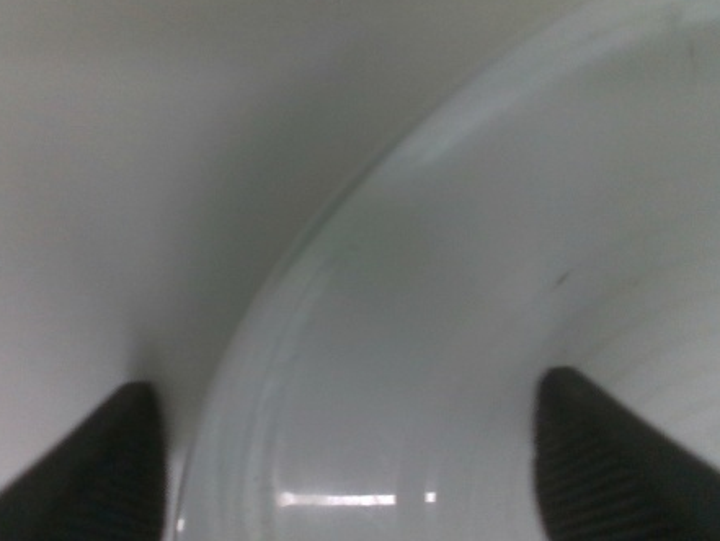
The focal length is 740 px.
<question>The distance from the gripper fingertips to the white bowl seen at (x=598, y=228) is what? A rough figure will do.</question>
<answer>approx. 2 inches</answer>
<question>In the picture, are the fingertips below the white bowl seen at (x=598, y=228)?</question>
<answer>yes</answer>
